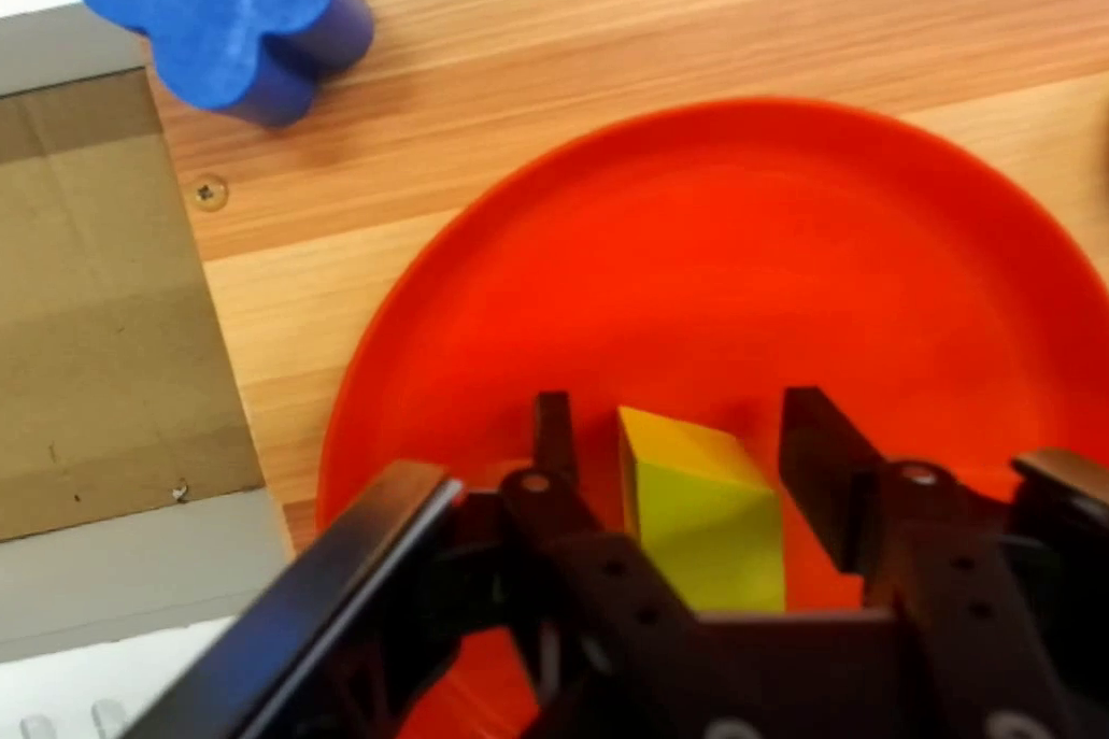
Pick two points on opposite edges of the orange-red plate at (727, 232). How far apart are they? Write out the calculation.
Physical size: about 15.3 cm
Opposite edges: (365, 335), (1098, 281)
Size in the image = sqrt((1098 - 365)^2 + (335 - 281)^2) = 735 px
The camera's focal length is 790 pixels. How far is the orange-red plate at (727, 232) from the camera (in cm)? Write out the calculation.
Distance from the camera = focal length * physical size / size in the image = 790 * 15.3 / 735 = 16.4 cm
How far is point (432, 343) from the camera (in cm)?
18.0
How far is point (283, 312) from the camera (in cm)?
18.2
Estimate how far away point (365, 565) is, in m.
0.101
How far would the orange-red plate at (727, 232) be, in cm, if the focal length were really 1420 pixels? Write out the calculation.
Distance from the camera = focal length * physical size / size in the image = 1420 * 15.3 / 735 = 29.6 cm
